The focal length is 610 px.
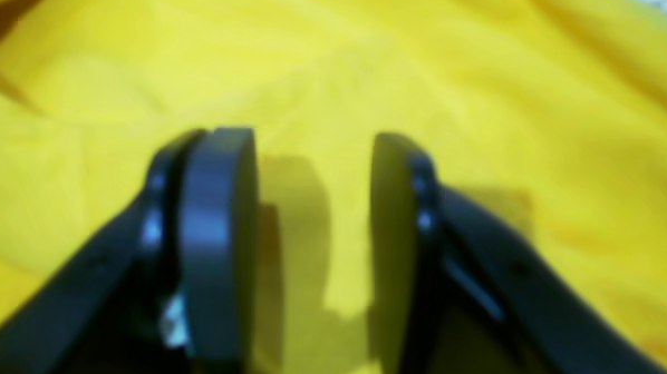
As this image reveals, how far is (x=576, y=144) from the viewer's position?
177 millimetres

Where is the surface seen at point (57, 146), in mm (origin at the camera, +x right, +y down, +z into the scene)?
(-74, -11, 160)

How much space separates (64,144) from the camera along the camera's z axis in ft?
0.53

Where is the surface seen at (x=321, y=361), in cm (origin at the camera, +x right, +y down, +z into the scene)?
(-0.3, 4.6, 16.0)

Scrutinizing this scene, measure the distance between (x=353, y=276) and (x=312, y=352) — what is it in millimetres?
23

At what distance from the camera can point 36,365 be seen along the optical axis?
2.50 inches

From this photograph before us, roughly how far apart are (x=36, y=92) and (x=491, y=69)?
12.9 centimetres

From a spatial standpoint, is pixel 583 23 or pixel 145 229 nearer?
pixel 145 229

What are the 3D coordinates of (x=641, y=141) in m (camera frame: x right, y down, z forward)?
(0.085, -0.012, 0.173)

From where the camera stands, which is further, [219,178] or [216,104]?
[216,104]

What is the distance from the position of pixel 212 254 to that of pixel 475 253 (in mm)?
37

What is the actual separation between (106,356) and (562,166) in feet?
0.46

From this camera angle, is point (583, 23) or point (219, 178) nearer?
point (219, 178)

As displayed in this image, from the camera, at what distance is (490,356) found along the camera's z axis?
7.9 centimetres

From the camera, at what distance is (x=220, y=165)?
0.09m

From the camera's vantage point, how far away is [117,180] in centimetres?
16.1

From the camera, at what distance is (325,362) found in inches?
6.32

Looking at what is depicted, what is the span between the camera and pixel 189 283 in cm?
8.8

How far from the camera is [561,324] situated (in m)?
0.07

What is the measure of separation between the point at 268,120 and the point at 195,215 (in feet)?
0.28

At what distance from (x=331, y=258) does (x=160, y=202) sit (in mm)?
81
